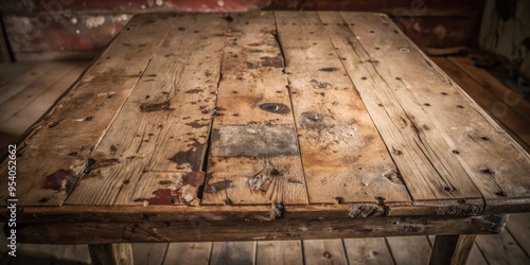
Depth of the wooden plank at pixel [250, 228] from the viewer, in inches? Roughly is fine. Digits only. 42
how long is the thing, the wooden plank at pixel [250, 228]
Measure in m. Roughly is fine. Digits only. 0.94
